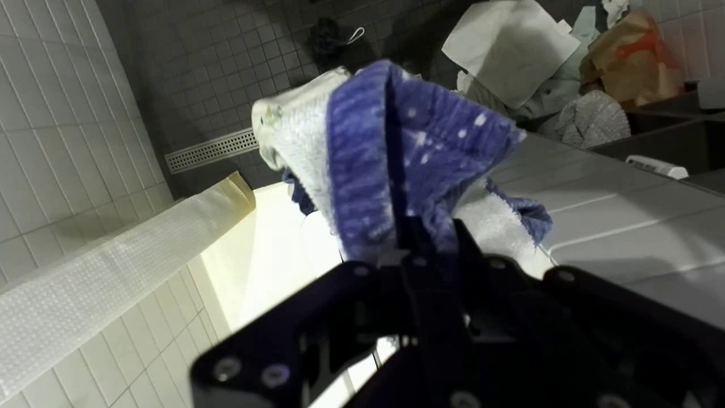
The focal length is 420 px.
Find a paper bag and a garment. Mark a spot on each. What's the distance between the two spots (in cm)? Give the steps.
Paper bag: pixel (630, 67), depth ≈ 97.5 cm
Garment: pixel (363, 134), depth ≈ 15.6 cm
Gap across the image ≈ 69.3 cm
Depth gap = 97.5 - 15.6 = 81.9 cm
Distance = sqrt(gap across the image^2 + depth gap^2) = sqrt(69.3^2 + 81.9^2) = 107.3 cm
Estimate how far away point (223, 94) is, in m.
1.388
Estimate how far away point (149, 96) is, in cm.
138.8
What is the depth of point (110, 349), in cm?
103.2
